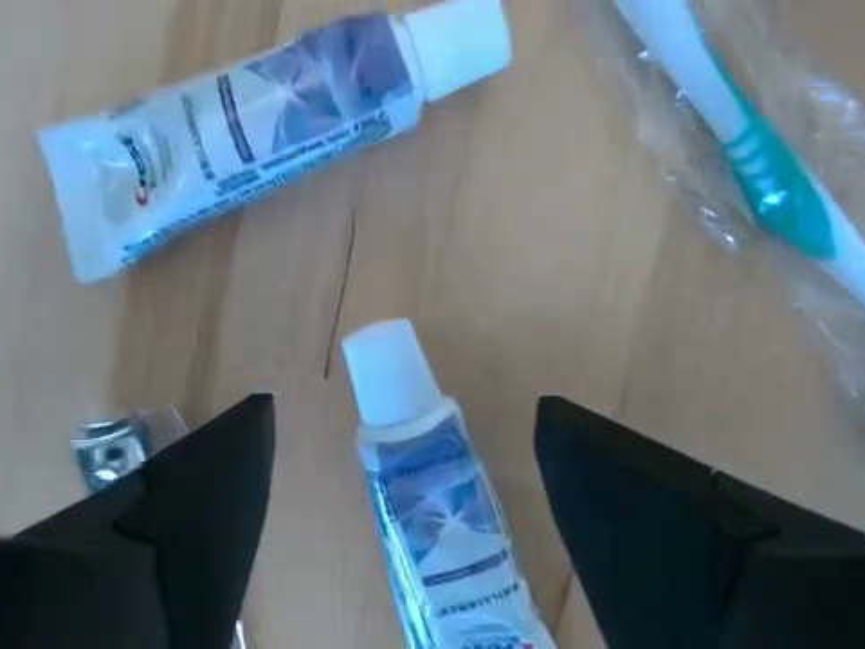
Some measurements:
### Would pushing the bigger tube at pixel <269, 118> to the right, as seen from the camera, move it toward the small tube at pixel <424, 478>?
Yes.

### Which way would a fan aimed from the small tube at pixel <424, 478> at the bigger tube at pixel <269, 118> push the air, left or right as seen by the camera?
Left.

